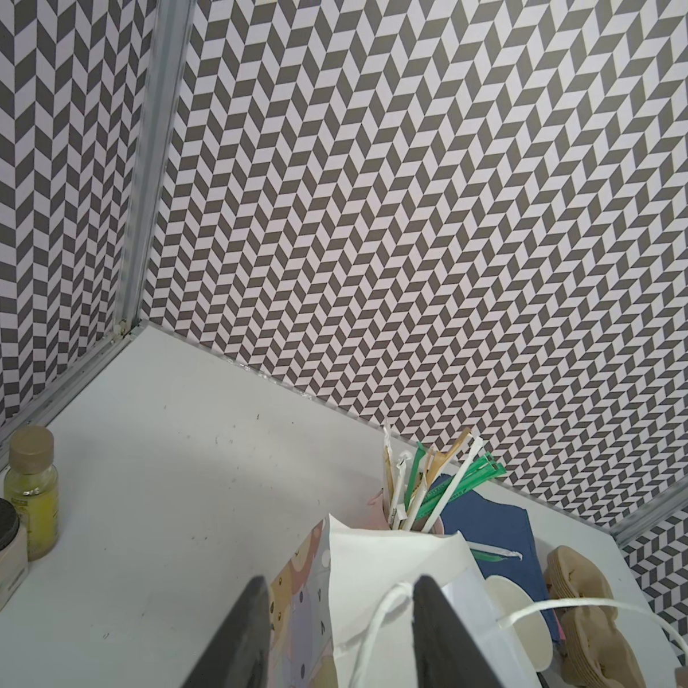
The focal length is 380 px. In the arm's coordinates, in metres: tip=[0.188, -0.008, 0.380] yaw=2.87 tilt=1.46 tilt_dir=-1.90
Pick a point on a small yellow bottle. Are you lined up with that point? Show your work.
Small yellow bottle: at (34, 476)
Going straight down, the gripper lands: below the image
Gap right in the image ~ -0.150 m
Gap up in the image ~ 0.167 m
Image right, in the arm's axes = (cos(yaw), sin(yaw)) = (cos(2.87), sin(2.87)) = (-0.963, 0.268)
Image up, in the arm's axes = (-sin(yaw), cos(yaw)) = (-0.268, -0.963)
Move = gap right * image right + gap up * image up = -0.150 * (-0.963, 0.268) + 0.167 * (-0.268, -0.963) = (0.100, -0.201) m
Target = tip + move = (0.188, -0.008) + (0.100, -0.201) = (0.288, -0.209) m
Distance to move = sqrt(0.100**2 + (-0.201)**2) = 0.225 m
Lined up (within 0.02 m)? 0.225 >= 0.02, so no
